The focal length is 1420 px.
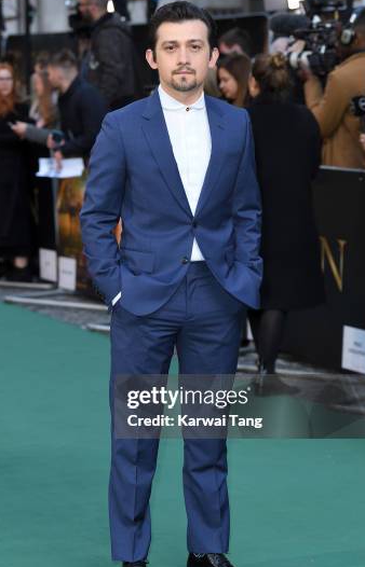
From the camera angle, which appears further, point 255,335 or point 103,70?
point 103,70

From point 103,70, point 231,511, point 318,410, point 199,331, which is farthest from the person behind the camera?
point 103,70

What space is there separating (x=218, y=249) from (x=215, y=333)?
273mm

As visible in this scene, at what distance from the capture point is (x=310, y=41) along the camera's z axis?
31.1ft

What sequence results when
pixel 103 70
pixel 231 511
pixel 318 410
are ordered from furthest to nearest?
pixel 103 70, pixel 318 410, pixel 231 511

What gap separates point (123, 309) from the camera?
14.9 feet

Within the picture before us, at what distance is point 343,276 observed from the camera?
839 centimetres

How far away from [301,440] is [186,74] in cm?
303

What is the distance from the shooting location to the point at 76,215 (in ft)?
38.4

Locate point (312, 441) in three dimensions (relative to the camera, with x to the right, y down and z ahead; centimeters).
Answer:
(64, 78, 703)

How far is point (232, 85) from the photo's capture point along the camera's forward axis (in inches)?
349

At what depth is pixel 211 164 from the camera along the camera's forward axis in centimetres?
450

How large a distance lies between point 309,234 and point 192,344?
3305 mm

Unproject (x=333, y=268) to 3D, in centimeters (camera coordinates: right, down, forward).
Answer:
(90, -9, 849)

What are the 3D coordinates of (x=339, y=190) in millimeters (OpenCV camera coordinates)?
(922, -548, 8340)

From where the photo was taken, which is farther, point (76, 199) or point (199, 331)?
point (76, 199)

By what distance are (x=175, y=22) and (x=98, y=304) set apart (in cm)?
711

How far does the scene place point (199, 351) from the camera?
4.58 metres

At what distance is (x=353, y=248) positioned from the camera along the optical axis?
826 centimetres

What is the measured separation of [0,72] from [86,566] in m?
7.64

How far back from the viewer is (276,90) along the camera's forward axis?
752 centimetres

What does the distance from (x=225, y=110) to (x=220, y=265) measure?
0.51m

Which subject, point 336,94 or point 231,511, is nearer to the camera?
point 231,511
